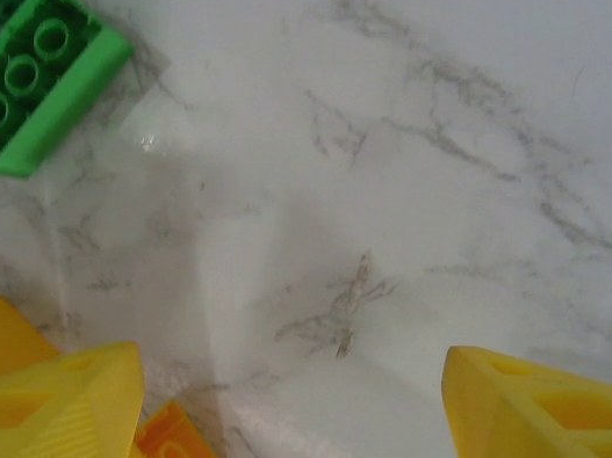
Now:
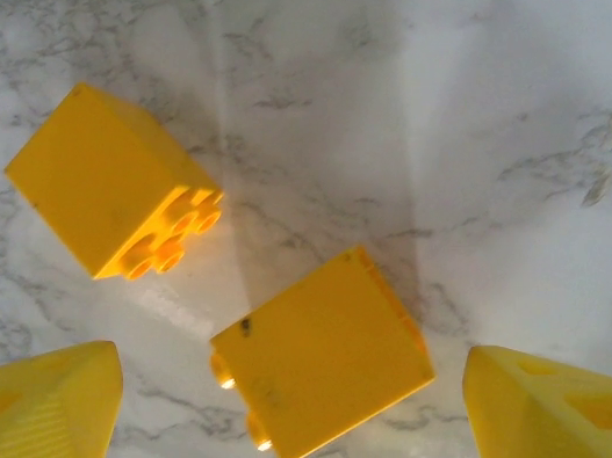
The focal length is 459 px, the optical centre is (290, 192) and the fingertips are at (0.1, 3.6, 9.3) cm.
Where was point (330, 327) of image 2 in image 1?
out of view
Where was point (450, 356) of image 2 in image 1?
out of view
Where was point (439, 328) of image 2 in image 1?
out of view
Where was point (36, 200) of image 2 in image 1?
out of view
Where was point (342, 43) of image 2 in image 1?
[150, 233]
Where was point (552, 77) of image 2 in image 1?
[307, 255]
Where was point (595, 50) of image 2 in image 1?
[336, 232]
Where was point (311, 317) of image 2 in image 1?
out of view
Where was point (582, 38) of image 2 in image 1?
[326, 223]
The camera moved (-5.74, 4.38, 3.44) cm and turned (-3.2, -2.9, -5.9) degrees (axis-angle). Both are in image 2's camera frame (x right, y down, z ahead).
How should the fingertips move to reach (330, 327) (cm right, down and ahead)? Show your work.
Match in image 1: out of view, so can't triangulate
Depth ≈ 10.3 cm
Right of the camera = (x − centre x) × depth / focal length = (330 − 290) × 10.3 / 459 = 0.9 cm
Down from the camera = (y − centre y) × depth / focal length = (327 − 192) × 10.3 / 459 = 3.0 cm
From the fingertips = (right, down, depth) − fingertips = (0.9, 3.0, 10.3) − (0.1, 3.6, 9.3) = (0.8, -0.6, 1.0) cm
Would closing now pinch that exact spot? maybe
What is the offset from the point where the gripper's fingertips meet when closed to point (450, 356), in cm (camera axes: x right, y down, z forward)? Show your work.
Match in image 1: out of view, so can't triangulate
Depth ≈ 12.0 cm
Right of the camera = (x − centre x) × depth / focal length = (450 − 290) × 12.0 / 459 = 4.2 cm
Down from the camera = (y − centre y) × depth / focal length = (356 − 192) × 12.0 / 459 = 4.3 cm
From the fingertips = (right, down, depth) − fingertips = (4.2, 4.3, 12.0) − (0.1, 3.6, 9.3) = (4.1, 0.7, 2.7) cm
Would closing now pinch that exact spot? no
